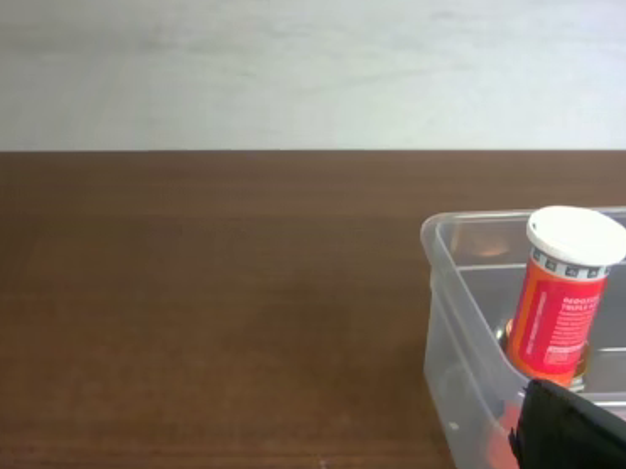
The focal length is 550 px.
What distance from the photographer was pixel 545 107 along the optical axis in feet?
2.010

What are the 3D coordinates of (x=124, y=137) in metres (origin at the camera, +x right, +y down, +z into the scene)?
(-0.222, -0.114, 0.621)

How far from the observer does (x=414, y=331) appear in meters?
0.375

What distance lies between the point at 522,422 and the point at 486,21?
1.782 feet

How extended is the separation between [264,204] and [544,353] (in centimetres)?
33.0

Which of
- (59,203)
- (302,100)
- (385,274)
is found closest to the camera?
(385,274)

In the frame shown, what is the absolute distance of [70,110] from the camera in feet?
1.975

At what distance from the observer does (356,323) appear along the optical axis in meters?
0.382

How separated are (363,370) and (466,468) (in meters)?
0.081

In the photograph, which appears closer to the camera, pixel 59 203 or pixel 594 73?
pixel 59 203

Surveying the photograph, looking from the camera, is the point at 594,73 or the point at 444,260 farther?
the point at 594,73

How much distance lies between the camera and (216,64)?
1.898 feet

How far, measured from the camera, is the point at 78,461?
0.280 meters

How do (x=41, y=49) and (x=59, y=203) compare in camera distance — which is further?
(x=41, y=49)

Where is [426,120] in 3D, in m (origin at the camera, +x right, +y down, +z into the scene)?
(0.123, -0.126, 0.618)

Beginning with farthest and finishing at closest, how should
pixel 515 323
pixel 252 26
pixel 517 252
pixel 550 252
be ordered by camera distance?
pixel 252 26, pixel 517 252, pixel 515 323, pixel 550 252

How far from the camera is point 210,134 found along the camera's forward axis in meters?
0.621

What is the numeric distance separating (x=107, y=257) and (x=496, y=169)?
402mm

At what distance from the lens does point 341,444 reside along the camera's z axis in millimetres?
298

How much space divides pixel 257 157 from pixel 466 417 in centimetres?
39.5

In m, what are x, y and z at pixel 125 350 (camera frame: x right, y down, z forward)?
(-0.123, 0.076, 0.351)

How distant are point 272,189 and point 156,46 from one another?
202 mm

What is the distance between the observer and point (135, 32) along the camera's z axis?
1.833 ft
